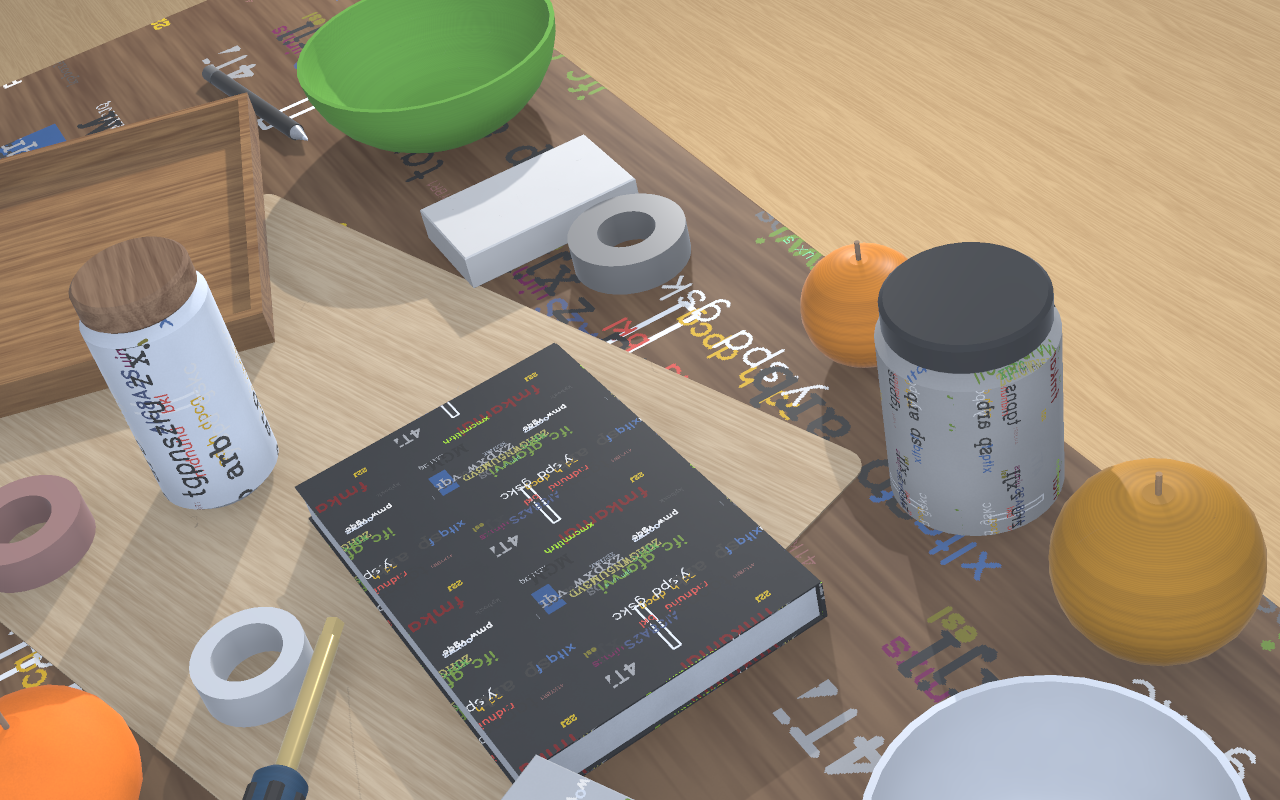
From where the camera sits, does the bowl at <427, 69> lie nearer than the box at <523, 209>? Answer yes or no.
no
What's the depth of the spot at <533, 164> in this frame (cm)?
~96.3 centimeters
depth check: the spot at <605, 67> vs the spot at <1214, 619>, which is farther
the spot at <605, 67>
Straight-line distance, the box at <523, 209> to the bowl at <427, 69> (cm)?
~20.7 centimeters
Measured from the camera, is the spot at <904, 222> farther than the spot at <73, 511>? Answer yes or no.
yes
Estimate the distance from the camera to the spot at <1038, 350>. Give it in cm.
~66.7 centimeters
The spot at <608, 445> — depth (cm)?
~77.4 centimeters
